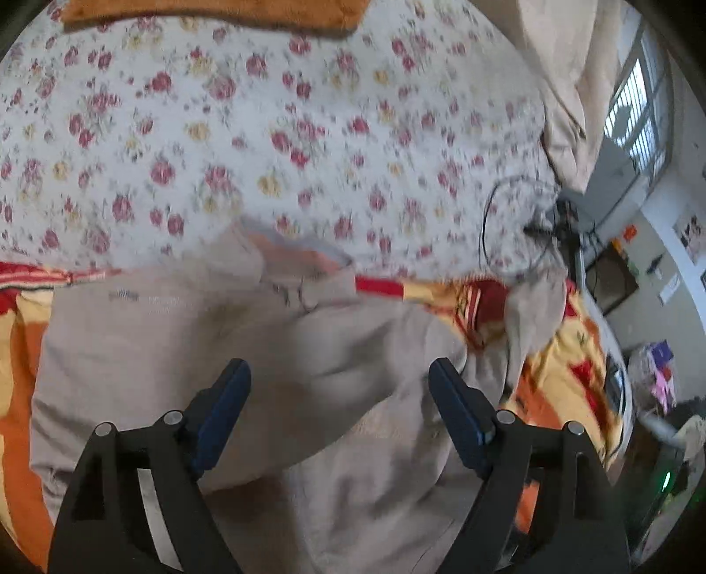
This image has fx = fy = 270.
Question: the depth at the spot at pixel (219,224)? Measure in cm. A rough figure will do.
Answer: Maybe 27cm.

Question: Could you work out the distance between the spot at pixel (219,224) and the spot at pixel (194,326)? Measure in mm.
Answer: About 111mm.

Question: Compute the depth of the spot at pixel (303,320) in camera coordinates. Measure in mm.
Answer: Roughly 286mm from the viewpoint.

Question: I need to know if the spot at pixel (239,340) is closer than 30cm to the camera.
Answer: yes

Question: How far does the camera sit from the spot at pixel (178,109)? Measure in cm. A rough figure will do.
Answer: About 21cm.

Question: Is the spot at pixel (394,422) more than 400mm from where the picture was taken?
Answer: no

